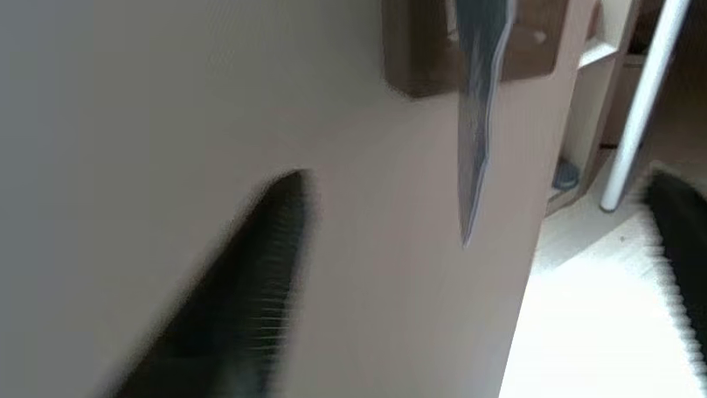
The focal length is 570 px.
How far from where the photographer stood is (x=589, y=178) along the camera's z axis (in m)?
1.376

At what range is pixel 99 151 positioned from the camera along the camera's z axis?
0.223 metres

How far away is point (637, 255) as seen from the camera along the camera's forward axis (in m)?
1.213

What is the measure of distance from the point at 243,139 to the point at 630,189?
1.332 meters

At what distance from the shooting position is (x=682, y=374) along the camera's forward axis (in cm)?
102.1

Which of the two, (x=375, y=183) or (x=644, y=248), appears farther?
(x=644, y=248)

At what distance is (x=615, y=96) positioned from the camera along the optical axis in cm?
133.3

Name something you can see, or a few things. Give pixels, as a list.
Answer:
- sign (482,59)

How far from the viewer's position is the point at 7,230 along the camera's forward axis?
0.762ft

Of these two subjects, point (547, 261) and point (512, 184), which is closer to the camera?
point (512, 184)

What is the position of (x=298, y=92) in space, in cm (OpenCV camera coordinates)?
(-2.1, -4.3, 23.3)

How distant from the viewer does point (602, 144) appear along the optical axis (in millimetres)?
1442

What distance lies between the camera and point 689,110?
5.089 feet

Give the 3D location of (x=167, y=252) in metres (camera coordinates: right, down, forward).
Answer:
(-0.081, 0.024, 0.264)

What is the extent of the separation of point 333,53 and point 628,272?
116.2 centimetres

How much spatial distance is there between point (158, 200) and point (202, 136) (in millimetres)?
35

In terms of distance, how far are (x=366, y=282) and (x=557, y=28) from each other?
0.566ft
